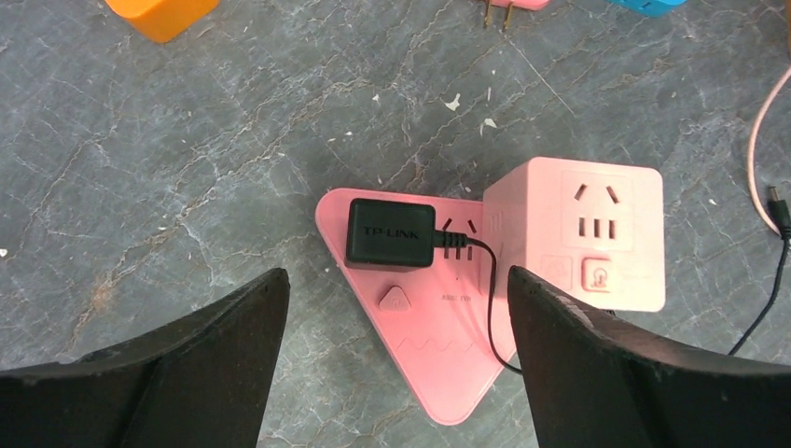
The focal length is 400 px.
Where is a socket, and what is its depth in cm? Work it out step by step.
Location: (572, 210)
Edges: (485, 224), (663, 242)
Apparent size = sqrt((663 - 485)^2 + (242 - 224)^2) = 179 px
True size: about 7.5 cm
Depth = focal length * true size / apparent size = 400 * 7.5 / 179 = 16.8 cm
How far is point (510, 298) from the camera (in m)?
0.141
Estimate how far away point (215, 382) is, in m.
0.089
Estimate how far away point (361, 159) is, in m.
0.237
